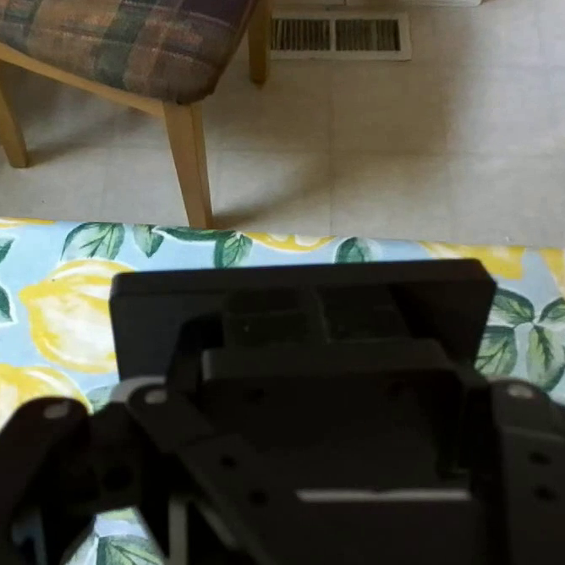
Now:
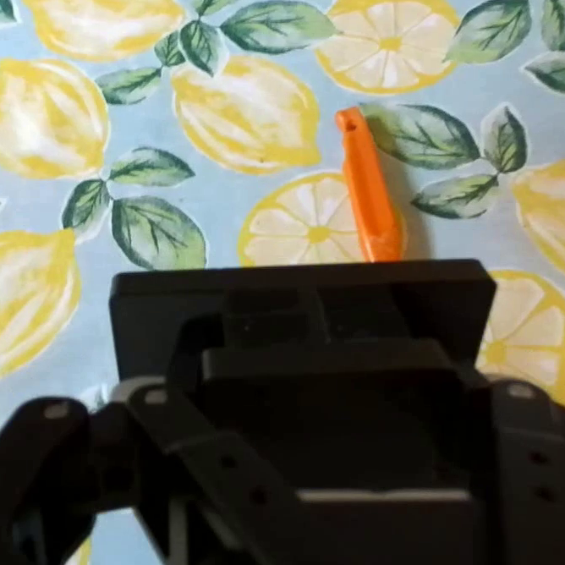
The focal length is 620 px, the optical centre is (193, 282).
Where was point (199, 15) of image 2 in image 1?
hidden
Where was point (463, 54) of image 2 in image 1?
hidden
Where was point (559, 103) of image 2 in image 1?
hidden
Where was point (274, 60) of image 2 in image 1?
hidden
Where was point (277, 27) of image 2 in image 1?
hidden
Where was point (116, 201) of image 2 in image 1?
[101, 541]
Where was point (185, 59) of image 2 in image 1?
hidden
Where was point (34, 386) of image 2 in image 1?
out of view
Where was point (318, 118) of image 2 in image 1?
hidden
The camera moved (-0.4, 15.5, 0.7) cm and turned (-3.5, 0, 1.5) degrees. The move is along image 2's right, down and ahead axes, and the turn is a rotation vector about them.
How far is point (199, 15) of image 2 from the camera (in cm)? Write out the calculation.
Same point in image 1: hidden, so can't triangulate
Depth by eye ≈ 35.0 cm
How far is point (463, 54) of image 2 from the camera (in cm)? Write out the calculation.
Same point in image 1: hidden, so can't triangulate
Depth by eye ≈ 32.9 cm
